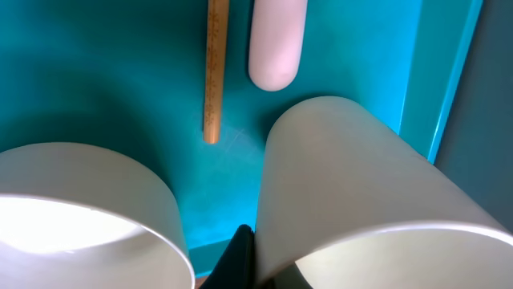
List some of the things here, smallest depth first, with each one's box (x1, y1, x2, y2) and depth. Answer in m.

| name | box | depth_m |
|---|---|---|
| white cup | [256, 97, 513, 289] | 0.065 |
| wooden stick | [204, 0, 229, 144] | 0.107 |
| blue plastic tray | [0, 0, 481, 274] | 0.108 |
| white cup | [0, 143, 195, 289] | 0.144 |

